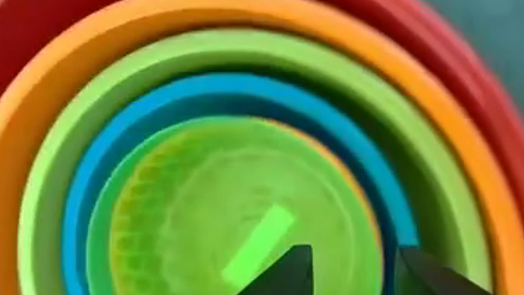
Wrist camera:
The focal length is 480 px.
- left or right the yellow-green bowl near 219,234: left
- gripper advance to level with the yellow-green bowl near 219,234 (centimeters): 7
